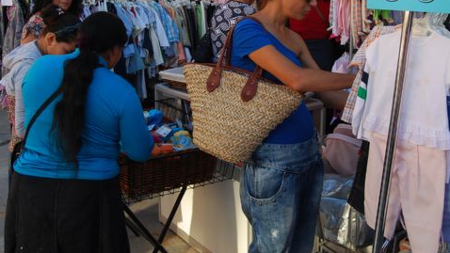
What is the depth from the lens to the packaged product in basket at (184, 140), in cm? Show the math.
Edge pixels: (179, 129), (186, 149)
Actual size across the line of sight ≈ 11.5 cm
Apparent size = √((186 − 179)² + (149 − 129)²) = 21 px
Focal length ≈ 480 px
Depth = focal length × actual size ÷ apparent size = 480 × 11.5 ÷ 21 = 262.9 cm
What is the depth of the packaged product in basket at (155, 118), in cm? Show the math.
Edge pixels: (144, 118), (163, 114)
Actual size across the line of sight ≈ 11.4 cm
Apparent size = √((163 − 144)² + (118 − 114)²) = 19 px
Depth = focal length × actual size ÷ apparent size = 480 × 11.4 ÷ 19 = 288.0 cm
